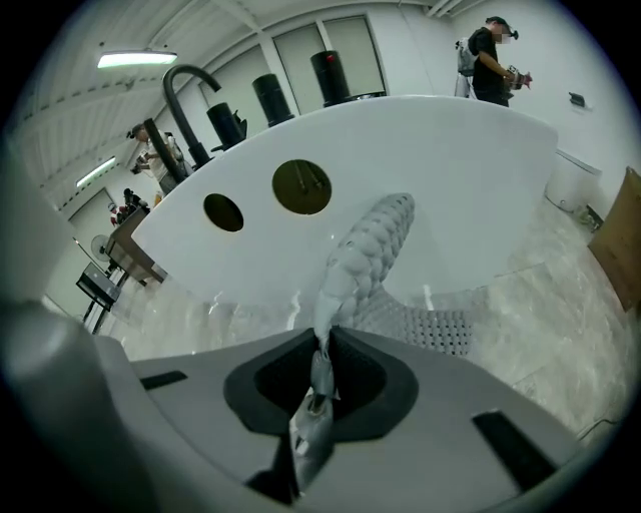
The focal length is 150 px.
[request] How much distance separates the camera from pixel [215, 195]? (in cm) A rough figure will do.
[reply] 27 cm
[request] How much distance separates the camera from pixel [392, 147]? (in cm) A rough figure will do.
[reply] 19 cm
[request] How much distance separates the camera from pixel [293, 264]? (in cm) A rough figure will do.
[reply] 41 cm
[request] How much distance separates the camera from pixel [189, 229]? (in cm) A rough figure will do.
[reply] 35 cm
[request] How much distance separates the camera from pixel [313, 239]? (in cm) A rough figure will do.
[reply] 34 cm
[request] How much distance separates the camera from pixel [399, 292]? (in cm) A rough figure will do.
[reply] 45 cm
